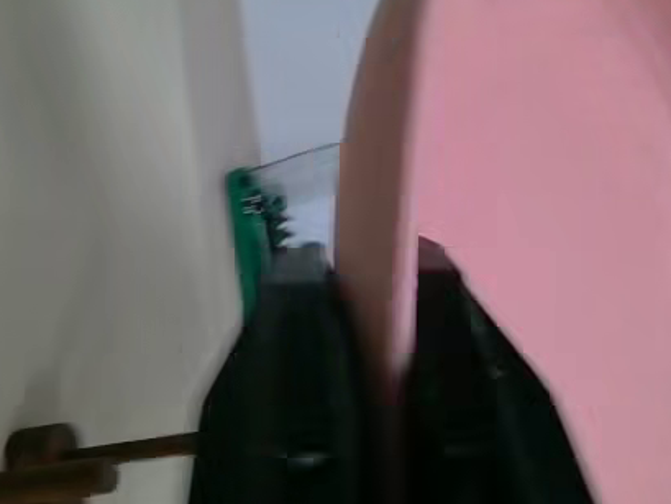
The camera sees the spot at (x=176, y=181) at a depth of 45.0 cm.
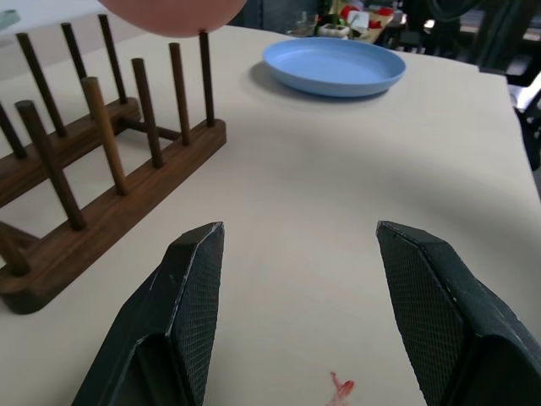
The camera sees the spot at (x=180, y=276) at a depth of 7.0 cm.
